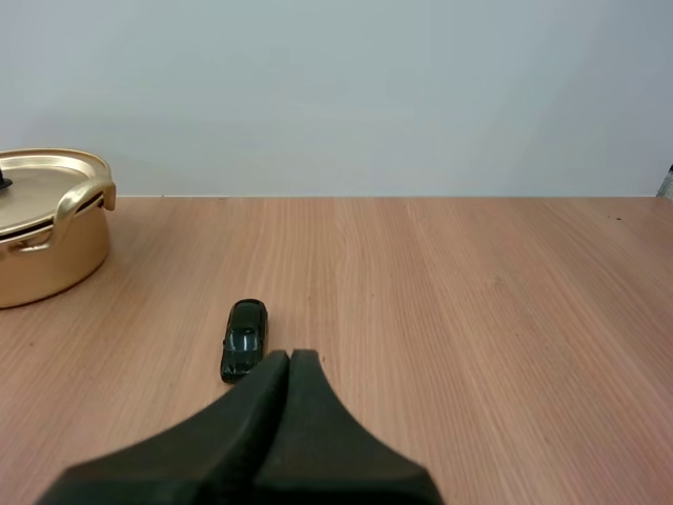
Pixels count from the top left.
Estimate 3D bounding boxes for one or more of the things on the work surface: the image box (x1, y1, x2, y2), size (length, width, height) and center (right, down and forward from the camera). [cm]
- black toy car: [221, 299, 268, 383], [6.0, 2.7, 2.1], [-6.1, 6.3, 28.1] cm

